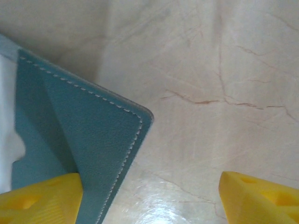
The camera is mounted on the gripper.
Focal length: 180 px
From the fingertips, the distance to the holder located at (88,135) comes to 39 millimeters.
